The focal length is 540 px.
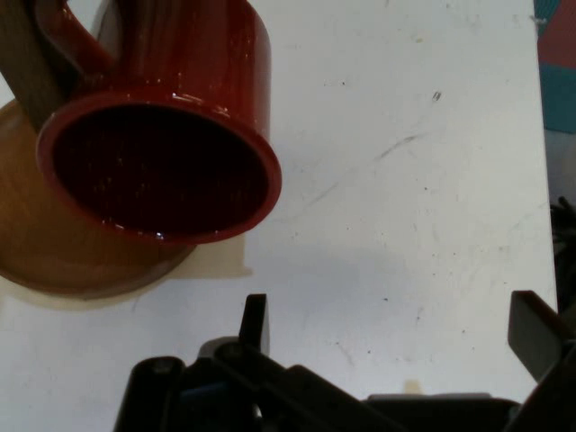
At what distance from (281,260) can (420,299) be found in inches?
3.11

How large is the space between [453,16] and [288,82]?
0.134 metres

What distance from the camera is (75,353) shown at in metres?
0.279

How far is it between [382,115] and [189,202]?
0.495 ft

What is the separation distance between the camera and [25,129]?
12.59 inches

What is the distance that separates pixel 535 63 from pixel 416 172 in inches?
5.01

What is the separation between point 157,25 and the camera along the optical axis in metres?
0.216

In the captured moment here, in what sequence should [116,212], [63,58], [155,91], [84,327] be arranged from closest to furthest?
1. [155,91]
2. [63,58]
3. [116,212]
4. [84,327]

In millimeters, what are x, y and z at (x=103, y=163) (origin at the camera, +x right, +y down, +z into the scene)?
(-87, -25, 259)

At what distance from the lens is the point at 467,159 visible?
1.108 feet

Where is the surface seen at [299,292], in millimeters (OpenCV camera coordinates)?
(6, 42, 297)

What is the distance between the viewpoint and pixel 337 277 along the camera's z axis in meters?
0.301

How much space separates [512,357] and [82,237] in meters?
0.233

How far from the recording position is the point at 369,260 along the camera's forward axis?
1.005ft

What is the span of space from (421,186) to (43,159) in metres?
0.210

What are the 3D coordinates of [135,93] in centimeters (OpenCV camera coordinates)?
(-5.3, -4.2, 19.0)

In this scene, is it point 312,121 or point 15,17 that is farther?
point 312,121

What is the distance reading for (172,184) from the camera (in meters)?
0.271

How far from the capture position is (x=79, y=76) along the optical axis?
212mm

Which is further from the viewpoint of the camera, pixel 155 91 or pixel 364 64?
pixel 364 64

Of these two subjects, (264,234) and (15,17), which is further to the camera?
(264,234)

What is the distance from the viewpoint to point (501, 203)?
1.063ft

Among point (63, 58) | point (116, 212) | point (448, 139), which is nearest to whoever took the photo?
point (63, 58)
